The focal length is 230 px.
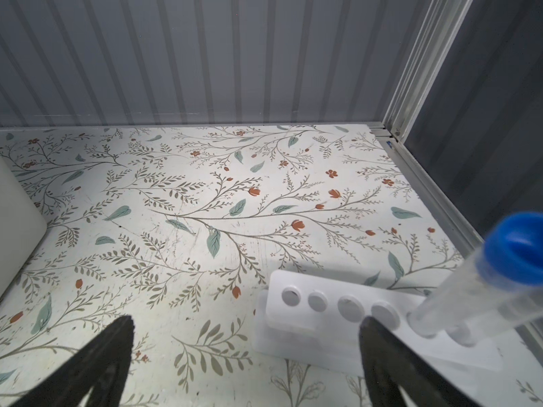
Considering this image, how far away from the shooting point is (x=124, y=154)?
0.347 meters

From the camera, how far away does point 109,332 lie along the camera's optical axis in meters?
0.076

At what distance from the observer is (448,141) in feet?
1.261

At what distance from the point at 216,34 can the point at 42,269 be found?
38.6 cm

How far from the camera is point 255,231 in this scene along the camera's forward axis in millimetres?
263

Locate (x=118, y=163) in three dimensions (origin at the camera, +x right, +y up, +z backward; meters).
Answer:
(-0.238, 0.059, -0.331)

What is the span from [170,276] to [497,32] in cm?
47.2

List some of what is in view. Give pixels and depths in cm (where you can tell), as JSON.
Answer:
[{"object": "blue cap", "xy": [528, 250]}, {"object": "white holed rack", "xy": [316, 328], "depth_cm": 15.4}]

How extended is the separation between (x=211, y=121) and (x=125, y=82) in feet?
0.555

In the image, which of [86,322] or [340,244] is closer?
[86,322]

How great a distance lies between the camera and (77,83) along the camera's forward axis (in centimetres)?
38.5

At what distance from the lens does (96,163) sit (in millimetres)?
327

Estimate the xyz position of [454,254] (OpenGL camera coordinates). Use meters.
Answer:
(0.188, -0.049, -0.261)

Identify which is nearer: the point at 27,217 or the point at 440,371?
the point at 440,371

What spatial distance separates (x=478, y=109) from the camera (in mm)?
337

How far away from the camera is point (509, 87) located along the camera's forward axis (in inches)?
11.81

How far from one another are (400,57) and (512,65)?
0.158 meters

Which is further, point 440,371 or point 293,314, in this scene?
point 440,371
